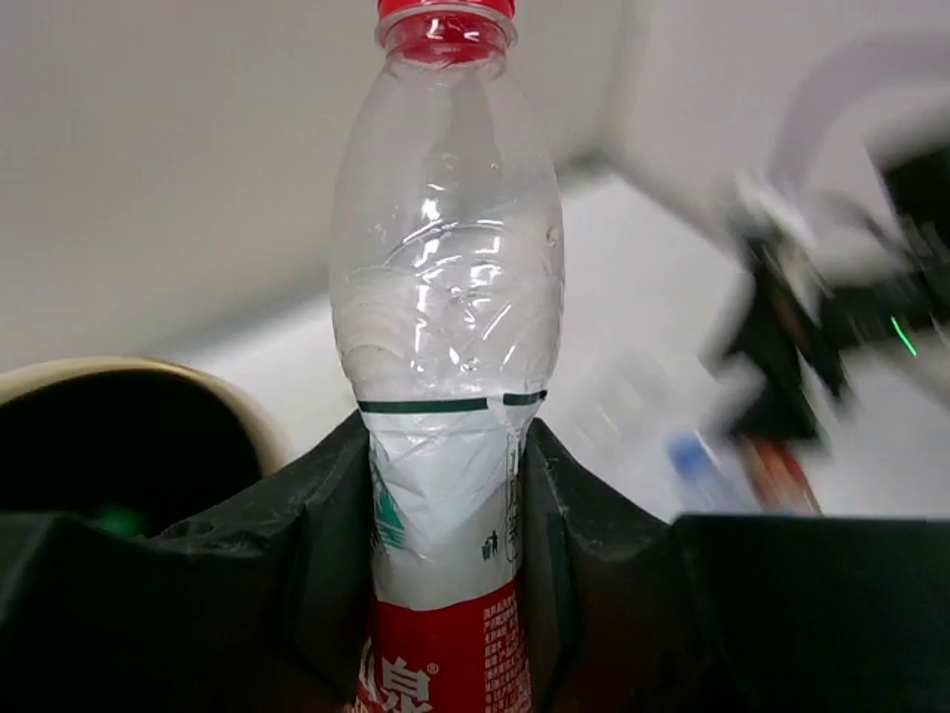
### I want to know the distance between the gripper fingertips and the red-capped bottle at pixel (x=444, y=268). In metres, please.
0.044

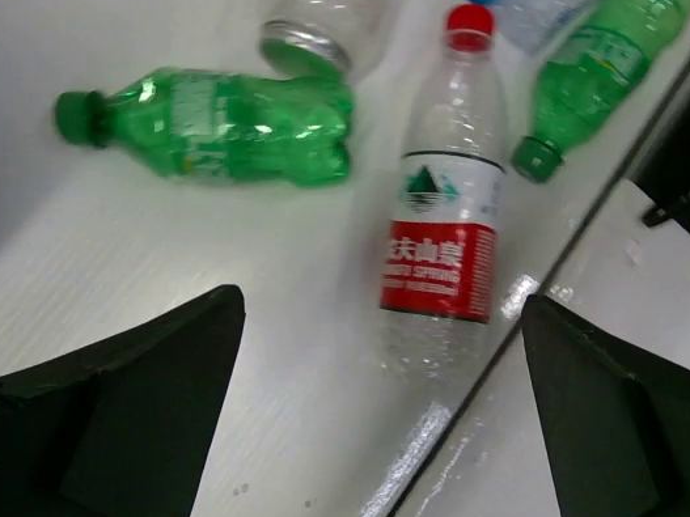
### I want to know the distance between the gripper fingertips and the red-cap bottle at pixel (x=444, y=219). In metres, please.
0.133

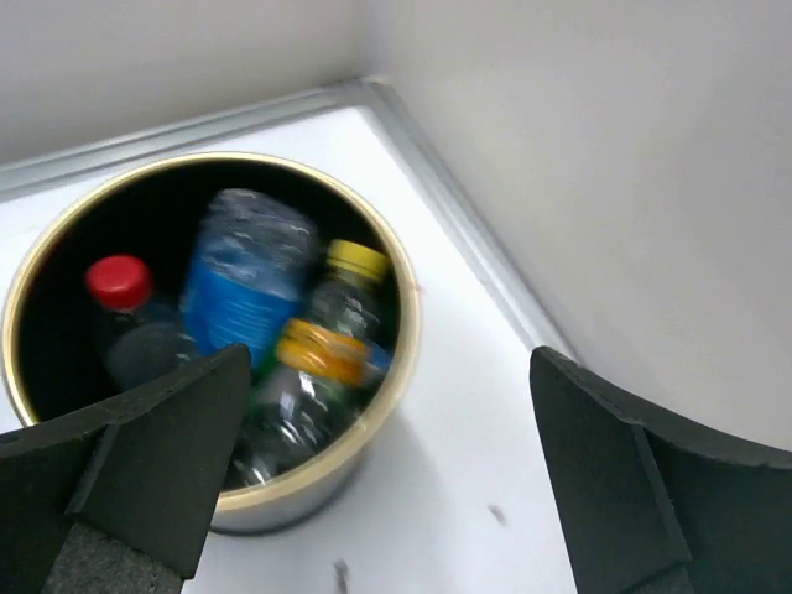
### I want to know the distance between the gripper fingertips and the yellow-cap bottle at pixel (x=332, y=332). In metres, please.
0.165

